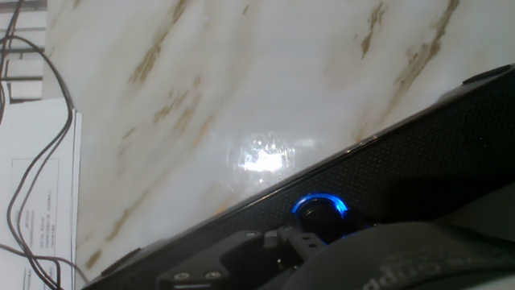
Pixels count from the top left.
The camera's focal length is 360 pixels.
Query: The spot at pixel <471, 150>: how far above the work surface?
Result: It's 0.071 m up.
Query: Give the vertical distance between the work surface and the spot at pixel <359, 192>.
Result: It's 0.077 m up.
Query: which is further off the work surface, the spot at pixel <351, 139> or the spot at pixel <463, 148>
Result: It's the spot at pixel <463, 148>.
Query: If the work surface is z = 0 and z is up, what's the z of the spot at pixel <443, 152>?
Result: Its height is 0.075 m.
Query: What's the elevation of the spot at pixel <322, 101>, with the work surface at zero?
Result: Its height is 0.000 m.
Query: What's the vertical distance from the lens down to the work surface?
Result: It's 0.284 m up.
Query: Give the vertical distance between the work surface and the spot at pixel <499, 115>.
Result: Its height is 0.074 m.
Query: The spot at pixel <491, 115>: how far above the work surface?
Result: It's 0.076 m up.
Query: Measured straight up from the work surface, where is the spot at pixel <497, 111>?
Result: Its height is 0.076 m.
